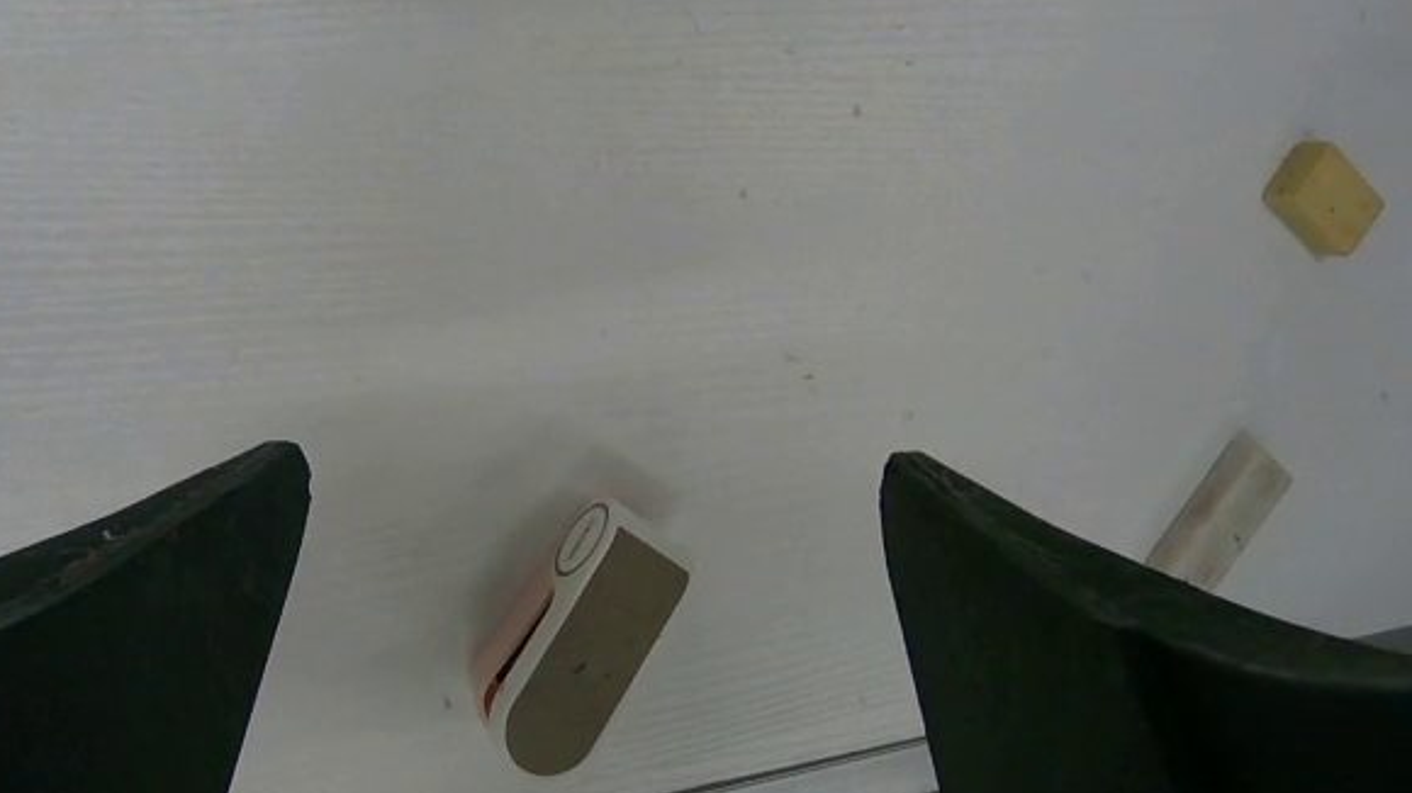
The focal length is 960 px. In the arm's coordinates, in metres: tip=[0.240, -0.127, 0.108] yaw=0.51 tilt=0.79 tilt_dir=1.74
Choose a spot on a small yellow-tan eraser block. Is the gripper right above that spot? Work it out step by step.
Small yellow-tan eraser block: pixel (1318, 190)
Where the gripper would land: (482, 371)
Error right in the image: about 0.257 m
Error up in the image: about 0.046 m
Image right, in the arm's axes = (cos(yaw), sin(yaw)) = (cos(0.51), sin(0.51)) = (0.873, 0.488)
Image up, in the arm's axes = (-sin(yaw), cos(yaw)) = (-0.488, 0.873)
Move = error right * image right + error up * image up = 0.257 * (0.873, 0.488) + 0.046 * (-0.488, 0.873) = (0.202, 0.166) m
Goal = tip + move = (0.240, -0.127) + (0.202, 0.166) = (0.442, 0.039) m
Distance to move = sqrt(0.202^2 + 0.166^2) = 0.261 m
Lined up (within 0.02 m)? 0.261 >= 0.02, so no
